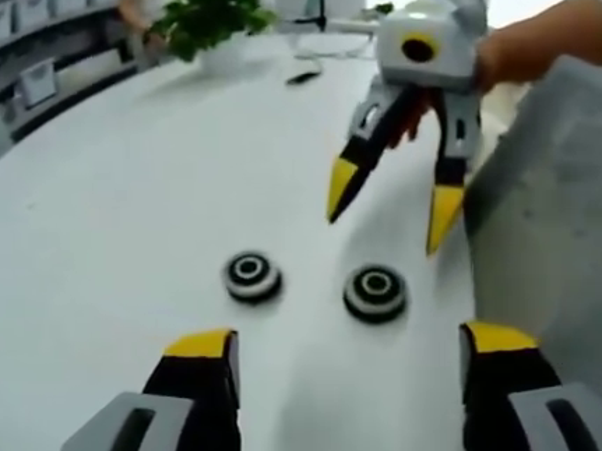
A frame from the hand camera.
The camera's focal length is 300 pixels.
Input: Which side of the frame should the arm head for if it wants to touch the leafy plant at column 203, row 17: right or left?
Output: left
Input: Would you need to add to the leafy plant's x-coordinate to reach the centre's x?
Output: yes
